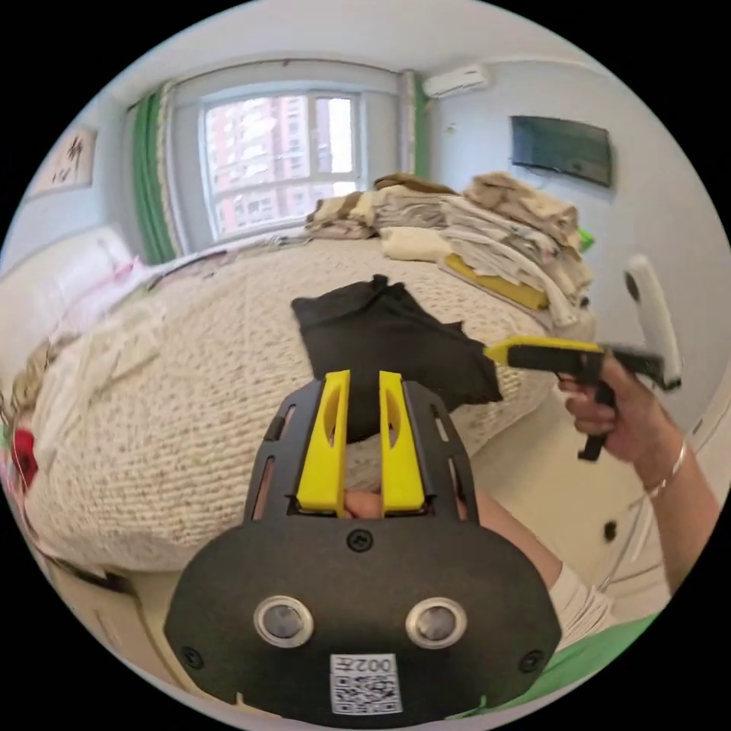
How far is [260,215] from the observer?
197.0 centimetres

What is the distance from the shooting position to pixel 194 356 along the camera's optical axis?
0.29 meters

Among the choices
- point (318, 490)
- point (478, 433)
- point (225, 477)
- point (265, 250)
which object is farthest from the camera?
point (265, 250)

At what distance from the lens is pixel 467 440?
0.30 metres

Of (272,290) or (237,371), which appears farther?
(272,290)

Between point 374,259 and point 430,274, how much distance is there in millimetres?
235

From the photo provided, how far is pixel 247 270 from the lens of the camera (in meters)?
0.66

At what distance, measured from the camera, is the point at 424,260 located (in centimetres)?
61.8

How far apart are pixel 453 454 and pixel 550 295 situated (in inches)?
18.27

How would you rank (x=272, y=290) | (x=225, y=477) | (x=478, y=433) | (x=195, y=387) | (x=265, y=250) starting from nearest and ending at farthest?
(x=225, y=477) < (x=195, y=387) < (x=478, y=433) < (x=272, y=290) < (x=265, y=250)

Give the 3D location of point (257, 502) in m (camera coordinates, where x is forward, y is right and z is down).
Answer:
(0.061, -0.039, 0.045)

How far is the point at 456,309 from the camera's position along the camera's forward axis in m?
0.38

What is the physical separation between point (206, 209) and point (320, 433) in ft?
9.56

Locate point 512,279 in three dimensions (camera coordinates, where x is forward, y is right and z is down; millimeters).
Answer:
(389, 314, -207)

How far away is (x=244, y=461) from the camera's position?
184 millimetres

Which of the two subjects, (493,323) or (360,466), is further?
(493,323)

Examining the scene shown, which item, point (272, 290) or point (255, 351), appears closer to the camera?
point (255, 351)

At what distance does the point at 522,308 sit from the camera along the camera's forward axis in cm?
39.0

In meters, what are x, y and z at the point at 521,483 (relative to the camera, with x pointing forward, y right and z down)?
(0.725, 0.656, 0.476)

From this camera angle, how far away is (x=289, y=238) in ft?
3.20

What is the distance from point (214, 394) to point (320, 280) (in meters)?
0.39

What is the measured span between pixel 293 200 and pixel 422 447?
3044mm

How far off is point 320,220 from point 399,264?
2.163ft
